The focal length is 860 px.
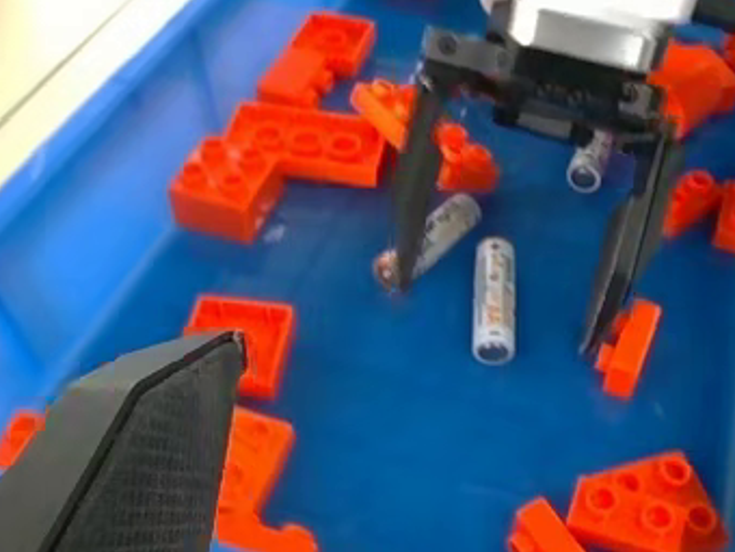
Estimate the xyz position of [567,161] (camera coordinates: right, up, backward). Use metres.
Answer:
(0.078, 0.045, -0.328)

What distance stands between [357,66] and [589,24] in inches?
5.57

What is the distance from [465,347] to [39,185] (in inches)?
5.19

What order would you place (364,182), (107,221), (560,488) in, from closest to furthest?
(560,488) → (107,221) → (364,182)

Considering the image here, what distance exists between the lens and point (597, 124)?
263 mm

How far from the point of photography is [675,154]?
0.26m

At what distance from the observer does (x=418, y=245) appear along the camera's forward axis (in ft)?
0.91

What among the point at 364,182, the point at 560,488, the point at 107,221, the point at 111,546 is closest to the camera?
the point at 111,546

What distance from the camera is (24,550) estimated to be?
0.200 ft

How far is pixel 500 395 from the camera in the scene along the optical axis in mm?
259

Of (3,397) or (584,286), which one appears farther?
(584,286)

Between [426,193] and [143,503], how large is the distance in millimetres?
211

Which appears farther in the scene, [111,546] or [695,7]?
[695,7]

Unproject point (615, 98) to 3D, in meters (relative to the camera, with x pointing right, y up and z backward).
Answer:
(0.074, 0.053, -0.250)

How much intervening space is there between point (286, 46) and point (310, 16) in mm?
24

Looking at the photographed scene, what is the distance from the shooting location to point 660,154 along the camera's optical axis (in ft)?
0.85

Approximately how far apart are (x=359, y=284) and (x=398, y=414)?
5.2 centimetres

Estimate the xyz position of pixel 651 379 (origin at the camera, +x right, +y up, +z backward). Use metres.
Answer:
(0.089, -0.033, -0.260)

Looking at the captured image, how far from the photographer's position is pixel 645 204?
0.849ft

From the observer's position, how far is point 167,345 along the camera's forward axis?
9.3cm

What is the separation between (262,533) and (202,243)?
0.385 ft

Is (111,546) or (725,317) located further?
(725,317)

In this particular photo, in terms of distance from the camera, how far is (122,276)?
0.935 ft
